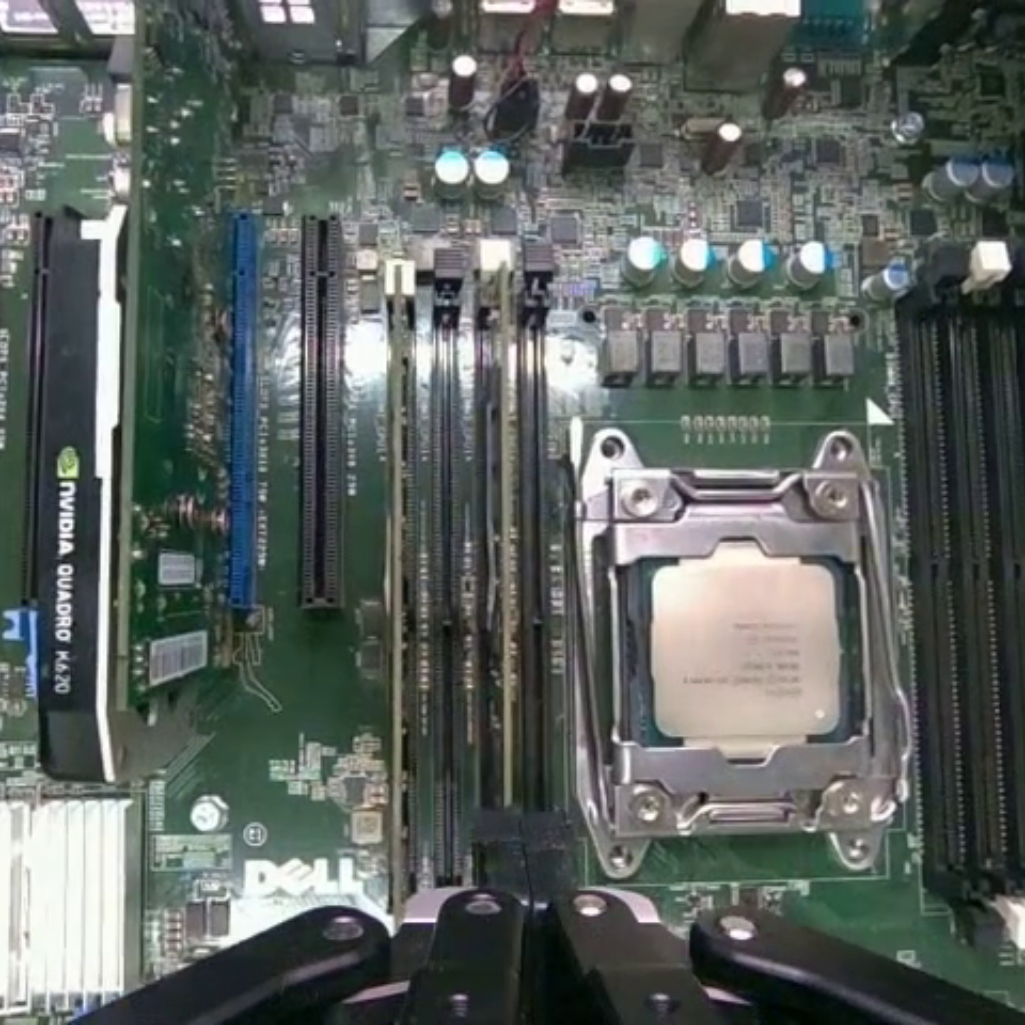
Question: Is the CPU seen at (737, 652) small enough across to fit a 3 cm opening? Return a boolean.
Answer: false

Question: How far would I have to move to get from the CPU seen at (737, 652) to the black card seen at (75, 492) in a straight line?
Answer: 14.0 cm

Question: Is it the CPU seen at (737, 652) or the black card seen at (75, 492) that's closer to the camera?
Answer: the black card

